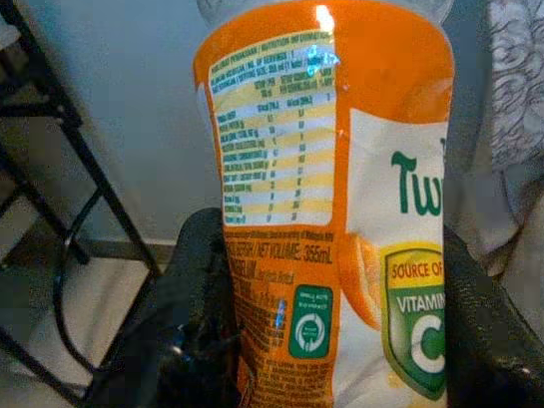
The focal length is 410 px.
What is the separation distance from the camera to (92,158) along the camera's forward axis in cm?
79.6

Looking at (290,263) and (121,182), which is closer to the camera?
(290,263)

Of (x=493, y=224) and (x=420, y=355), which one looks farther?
(x=493, y=224)

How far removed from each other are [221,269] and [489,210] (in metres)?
0.530

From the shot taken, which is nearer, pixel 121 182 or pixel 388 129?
pixel 388 129

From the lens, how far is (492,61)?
14.87 inches

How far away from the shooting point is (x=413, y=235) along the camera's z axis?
0.204ft

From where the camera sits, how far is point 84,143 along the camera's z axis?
2.567 ft

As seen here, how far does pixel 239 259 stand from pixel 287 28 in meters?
0.037

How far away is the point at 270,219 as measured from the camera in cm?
6.4

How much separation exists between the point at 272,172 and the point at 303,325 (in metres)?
0.024

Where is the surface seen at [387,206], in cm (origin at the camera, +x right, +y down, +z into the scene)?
(1.7, 0.0, 6.1)

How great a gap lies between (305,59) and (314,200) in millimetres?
21

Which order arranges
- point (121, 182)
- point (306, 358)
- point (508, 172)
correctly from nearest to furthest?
point (306, 358) → point (508, 172) → point (121, 182)

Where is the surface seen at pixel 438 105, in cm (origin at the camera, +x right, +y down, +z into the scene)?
(2.7, -1.6, 6.5)

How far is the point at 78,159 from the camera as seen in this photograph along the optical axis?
0.855 m

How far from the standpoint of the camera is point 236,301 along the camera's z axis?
70 millimetres

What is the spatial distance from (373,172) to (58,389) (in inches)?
35.51

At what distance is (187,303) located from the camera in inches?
2.41

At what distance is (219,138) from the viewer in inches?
2.74

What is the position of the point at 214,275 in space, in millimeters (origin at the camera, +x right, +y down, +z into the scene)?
(-9, 12, 67)

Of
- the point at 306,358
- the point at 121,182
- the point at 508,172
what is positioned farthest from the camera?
the point at 121,182
